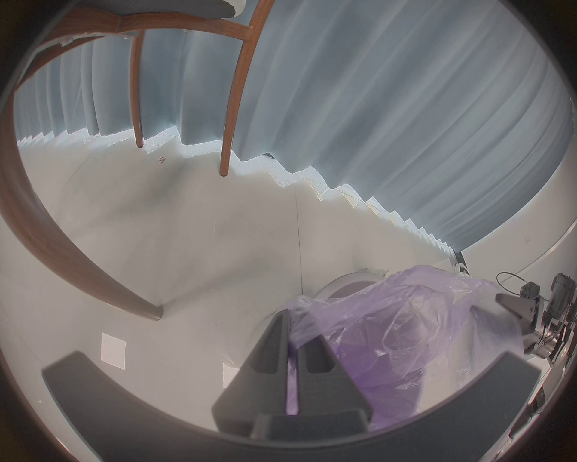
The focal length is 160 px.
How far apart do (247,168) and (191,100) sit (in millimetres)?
281

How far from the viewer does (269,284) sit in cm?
35.3

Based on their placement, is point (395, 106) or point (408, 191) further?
point (408, 191)

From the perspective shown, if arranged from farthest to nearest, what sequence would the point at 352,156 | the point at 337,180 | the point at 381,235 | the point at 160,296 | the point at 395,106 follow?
the point at 381,235 → the point at 337,180 → the point at 352,156 → the point at 395,106 → the point at 160,296

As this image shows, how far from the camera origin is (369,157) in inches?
22.61

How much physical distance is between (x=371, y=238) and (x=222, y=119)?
28.65 inches

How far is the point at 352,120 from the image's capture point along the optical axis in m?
0.44

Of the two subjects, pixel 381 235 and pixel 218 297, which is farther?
pixel 381 235

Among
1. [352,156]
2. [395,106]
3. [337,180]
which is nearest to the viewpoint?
[395,106]

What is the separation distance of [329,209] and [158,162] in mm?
624

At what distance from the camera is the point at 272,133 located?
1.536 feet

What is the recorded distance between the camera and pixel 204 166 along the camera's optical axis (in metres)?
0.44

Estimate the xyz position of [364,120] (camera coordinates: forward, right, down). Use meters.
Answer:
(0.412, 0.253, -0.366)

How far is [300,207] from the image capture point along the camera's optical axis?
1.732 feet

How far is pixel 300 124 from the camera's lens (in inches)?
16.30

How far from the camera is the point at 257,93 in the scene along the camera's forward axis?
0.31 metres

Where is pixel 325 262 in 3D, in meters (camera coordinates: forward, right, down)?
(0.454, 0.112, 0.094)

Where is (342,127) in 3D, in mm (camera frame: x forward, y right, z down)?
(465, 191, -363)

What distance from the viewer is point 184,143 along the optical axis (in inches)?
16.25

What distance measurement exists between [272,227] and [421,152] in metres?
0.63

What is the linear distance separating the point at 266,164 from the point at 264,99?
256 mm

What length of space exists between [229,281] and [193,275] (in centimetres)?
8.0

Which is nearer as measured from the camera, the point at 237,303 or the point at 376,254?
the point at 237,303
